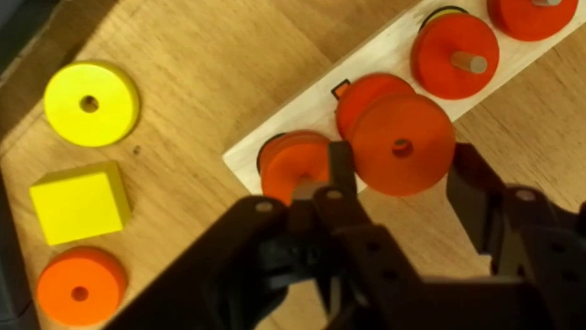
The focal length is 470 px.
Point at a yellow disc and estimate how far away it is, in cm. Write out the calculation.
Location: (92, 97)
Edge pixels: (91, 61), (91, 146)
Span in pixels = 146 - 61 = 85 px
Physical span ~ 3.7 cm
Distance from the camera = focal length * physical span / span in pixels = 470 * 3.7 / 85 = 20.5 cm
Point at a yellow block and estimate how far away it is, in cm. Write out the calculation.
Location: (77, 194)
Edge pixels: (72, 169), (87, 237)
Span in pixels = sqrt((87 - 72)**2 + (237 - 169)**2) = 70 px
Physical span ~ 3.0 cm
Distance from the camera = focal length * physical span / span in pixels = 470 * 3.0 / 70 = 20.1 cm
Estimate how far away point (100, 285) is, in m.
0.216
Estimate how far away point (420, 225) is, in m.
0.237
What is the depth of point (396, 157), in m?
0.160
